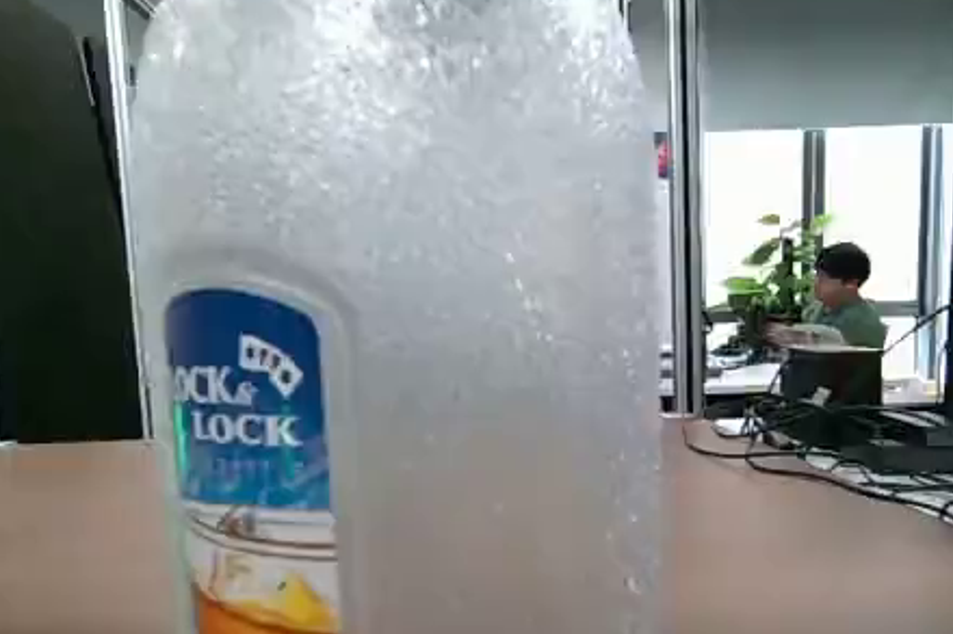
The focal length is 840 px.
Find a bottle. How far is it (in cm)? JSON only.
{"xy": [395, 174], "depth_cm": 11.5}
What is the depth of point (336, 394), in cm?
11.7
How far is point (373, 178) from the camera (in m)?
0.114
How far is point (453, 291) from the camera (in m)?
0.118
